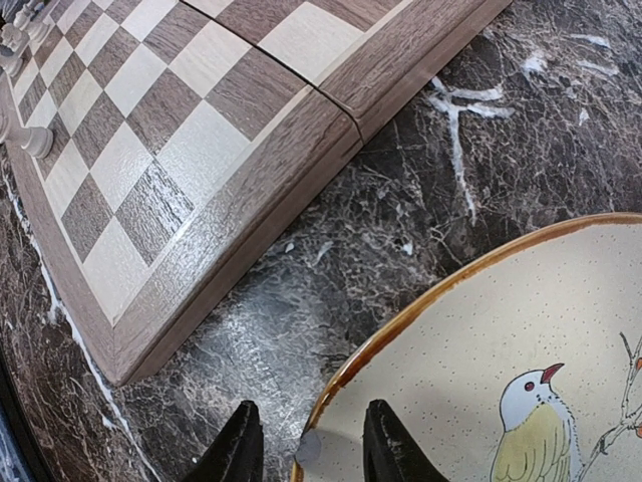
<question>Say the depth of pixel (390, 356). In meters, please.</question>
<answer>0.095 m</answer>
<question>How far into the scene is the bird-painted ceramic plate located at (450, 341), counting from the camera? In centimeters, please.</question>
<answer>9.8 cm</answer>
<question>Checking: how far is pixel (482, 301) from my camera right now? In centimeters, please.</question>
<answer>9.3 cm</answer>
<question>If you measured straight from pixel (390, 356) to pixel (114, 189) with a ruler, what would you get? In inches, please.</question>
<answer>4.9 in</answer>
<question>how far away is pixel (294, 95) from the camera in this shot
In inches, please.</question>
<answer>4.3 in</answer>
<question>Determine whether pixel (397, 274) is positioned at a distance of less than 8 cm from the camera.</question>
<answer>no</answer>
